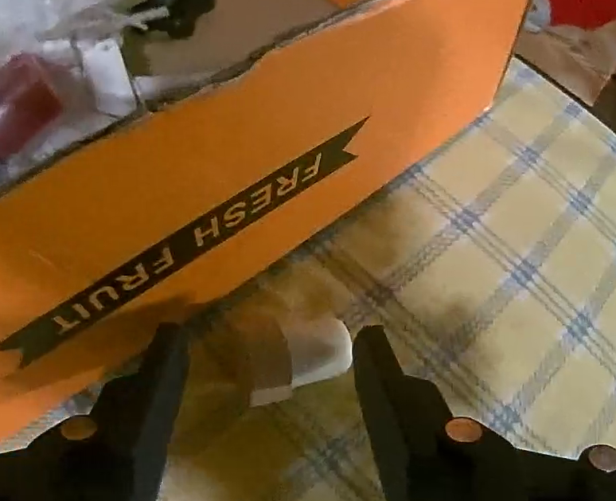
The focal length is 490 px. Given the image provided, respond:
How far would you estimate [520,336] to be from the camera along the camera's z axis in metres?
0.15

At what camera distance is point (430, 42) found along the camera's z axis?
106mm

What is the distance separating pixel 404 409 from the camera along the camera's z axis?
0.09 meters

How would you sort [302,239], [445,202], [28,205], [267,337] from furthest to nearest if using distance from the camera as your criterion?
[445,202], [302,239], [267,337], [28,205]

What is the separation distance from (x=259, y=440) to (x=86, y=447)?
0.07 metres

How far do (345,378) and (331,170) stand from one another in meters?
0.06

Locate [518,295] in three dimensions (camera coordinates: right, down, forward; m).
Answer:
(0.073, 0.016, 0.160)

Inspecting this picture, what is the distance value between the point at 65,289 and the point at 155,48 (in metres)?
0.16

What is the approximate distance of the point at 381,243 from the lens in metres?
0.17

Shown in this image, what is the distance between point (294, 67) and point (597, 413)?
0.15 m

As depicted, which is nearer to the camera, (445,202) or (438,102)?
(438,102)

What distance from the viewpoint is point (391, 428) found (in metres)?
0.09

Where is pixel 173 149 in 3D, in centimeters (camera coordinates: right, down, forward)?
(-2.1, -1.6, 7.4)

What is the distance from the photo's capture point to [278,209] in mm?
123

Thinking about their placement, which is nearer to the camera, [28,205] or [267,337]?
[28,205]

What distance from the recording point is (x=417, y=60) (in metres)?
0.11

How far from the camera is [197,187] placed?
88 millimetres

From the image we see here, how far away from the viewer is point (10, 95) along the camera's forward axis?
0.420 feet

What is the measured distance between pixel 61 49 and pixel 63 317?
0.341 ft

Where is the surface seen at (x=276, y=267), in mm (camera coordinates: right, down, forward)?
(-10, 5, 159)

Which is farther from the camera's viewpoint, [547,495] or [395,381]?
[395,381]

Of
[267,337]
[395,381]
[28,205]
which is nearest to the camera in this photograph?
[28,205]

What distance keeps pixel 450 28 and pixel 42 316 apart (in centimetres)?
11.2
